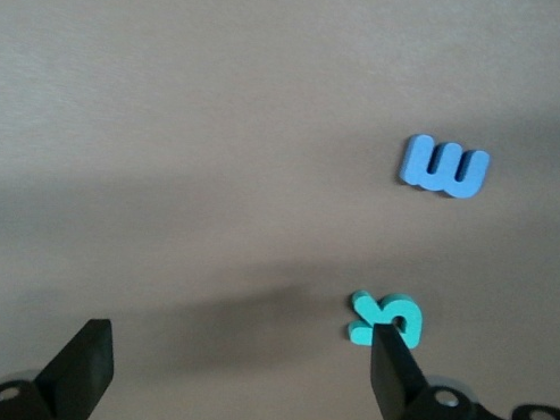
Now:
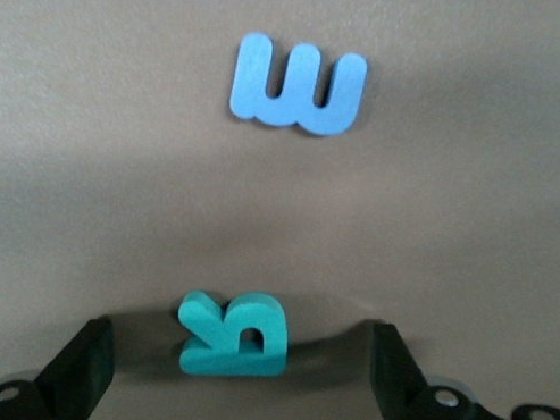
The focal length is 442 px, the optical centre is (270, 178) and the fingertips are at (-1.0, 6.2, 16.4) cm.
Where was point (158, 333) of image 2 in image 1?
[333, 316]
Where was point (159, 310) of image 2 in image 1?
[336, 301]
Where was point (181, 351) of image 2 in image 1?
[350, 329]
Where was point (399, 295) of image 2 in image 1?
[492, 302]
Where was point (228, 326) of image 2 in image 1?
[385, 314]
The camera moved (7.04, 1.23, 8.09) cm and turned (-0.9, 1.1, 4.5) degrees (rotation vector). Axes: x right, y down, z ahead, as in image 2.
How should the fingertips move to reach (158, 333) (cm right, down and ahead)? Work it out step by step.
Match in image 1: (333, 316)
Lens distortion: small
Corrected for the turn = (333, 316) rotated by (0.9, -1.1, -4.5) degrees = (334, 303)
Disparity in x = 334 − 158 = 176 px
Pixels from centre = 334 − 270 = 64 px
Depth = (focal length × move right − pixels from centre × move ahead) ÷ disparity = (442 × 7.04 − 64 × 8.09) ÷ 176 = (3111.68 − 517.76) ÷ 176 = 2593.92 ÷ 176 = 14.7 cm
Right of the camera = (x − centre x) × depth ÷ focal length = (158 − 270) × 14.7 ÷ 442 = -3.7 cm
Down from the camera = (y − centre y) × depth ÷ focal length = (333 − 178) × 14.7 ÷ 442 = 5.2 cm
From the fingertips = (right, down, depth) − fingertips = (-3.7, 5.2, 14.7) − (-1.0, 6.2, 16.4) = (-2.7, -1.0, -1.7) cm
Would the fingertips close on that exact spot? maybe
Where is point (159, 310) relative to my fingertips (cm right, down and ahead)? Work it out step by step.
Match in image 1: (336, 301)
Lens distortion: small
Corrected for the turn = (336, 301) rotated by (0.9, -1.1, -4.5) degrees = (336, 288)
Disparity in x = 336 − 159 = 177 px
Pixels from centre = 336 − 270 = 66 px
Depth = (focal length × move right − pixels from centre × move ahead) ÷ disparity = (442 × 7.04 − 66 × 8.09) ÷ 177 = (3111.68 − 533.94) ÷ 177 = 2577.74 ÷ 177 = 14.6 cm
Right of the camera = (x − centre x) × depth ÷ focal length = (159 − 270) × 14.6 ÷ 442 = -3.7 cm
Down from the camera = (y − centre y) × depth ÷ focal length = (310 − 178) × 14.6 ÷ 442 = 4.4 cm
From the fingertips = (right, down, depth) − fingertips = (-3.7, 4.4, 14.6) − (-1.0, 6.2, 16.4) = (-2.7, -1.8, -1.8) cm
Would the fingertips close on that exact spot? no
